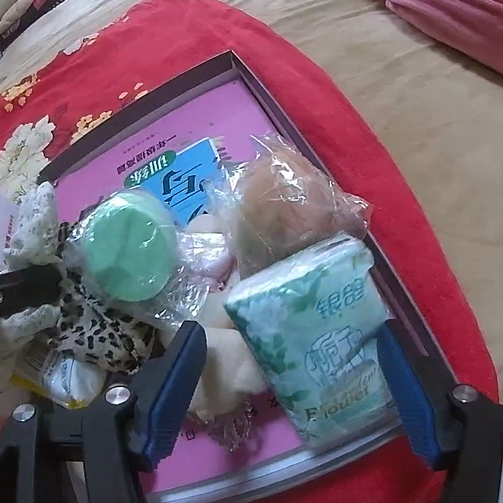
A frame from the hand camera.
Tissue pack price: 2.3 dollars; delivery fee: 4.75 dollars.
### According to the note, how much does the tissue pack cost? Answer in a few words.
2.3 dollars

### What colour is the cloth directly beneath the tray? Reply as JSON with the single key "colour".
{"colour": "red"}

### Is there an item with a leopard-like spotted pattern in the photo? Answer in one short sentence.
Yes, there is a spotted item on the left side.

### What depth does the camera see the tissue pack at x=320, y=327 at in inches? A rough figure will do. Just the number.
4

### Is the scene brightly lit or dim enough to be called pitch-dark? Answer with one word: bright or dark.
Bright

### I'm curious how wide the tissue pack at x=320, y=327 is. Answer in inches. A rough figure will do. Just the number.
2

